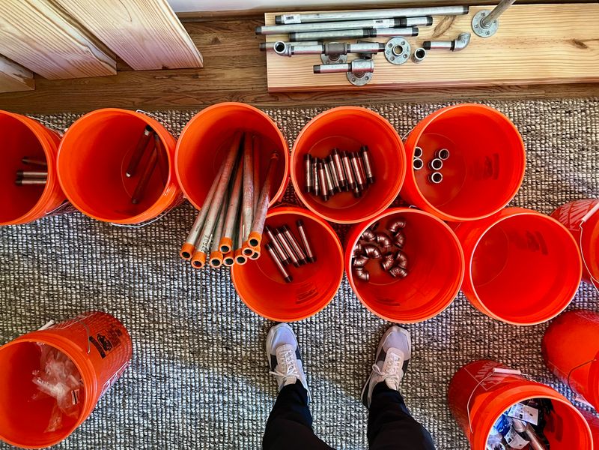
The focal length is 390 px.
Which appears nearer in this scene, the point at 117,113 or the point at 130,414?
the point at 117,113

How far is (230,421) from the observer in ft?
4.66

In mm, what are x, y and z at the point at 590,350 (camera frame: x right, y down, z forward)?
(893, 385, 1188)

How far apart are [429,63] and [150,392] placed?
1525 millimetres

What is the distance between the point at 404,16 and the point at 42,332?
1.50m

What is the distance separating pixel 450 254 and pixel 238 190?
65 centimetres

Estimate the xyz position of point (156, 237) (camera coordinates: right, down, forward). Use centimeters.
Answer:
(-51, 4, 139)

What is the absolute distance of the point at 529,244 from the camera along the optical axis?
1290mm

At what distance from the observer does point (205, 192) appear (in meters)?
1.26

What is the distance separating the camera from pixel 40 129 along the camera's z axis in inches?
43.3

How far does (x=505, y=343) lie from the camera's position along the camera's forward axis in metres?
1.38

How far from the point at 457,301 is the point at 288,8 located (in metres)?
1.18

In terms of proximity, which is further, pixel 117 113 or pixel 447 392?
pixel 447 392

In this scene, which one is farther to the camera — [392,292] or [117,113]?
[392,292]

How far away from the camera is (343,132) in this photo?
1.29m

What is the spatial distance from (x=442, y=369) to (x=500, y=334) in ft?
0.80

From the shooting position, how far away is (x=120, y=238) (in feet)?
4.58

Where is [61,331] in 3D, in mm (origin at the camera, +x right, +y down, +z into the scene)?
(-722, 324, 1176)

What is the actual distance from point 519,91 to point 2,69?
176cm

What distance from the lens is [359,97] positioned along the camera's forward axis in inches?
54.9

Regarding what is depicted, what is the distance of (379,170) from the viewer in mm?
1272
